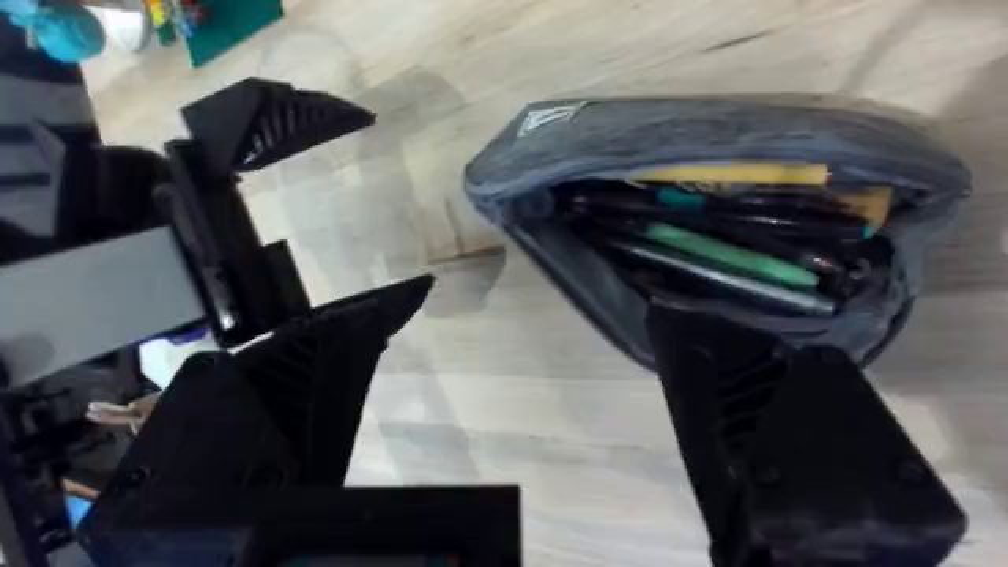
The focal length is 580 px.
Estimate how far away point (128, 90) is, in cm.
68.2
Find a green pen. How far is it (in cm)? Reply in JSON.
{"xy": [775, 270], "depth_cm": 26.8}
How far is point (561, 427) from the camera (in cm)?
40.9
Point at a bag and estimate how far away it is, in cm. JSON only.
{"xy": [572, 140], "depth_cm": 26.2}
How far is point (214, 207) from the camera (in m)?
0.328
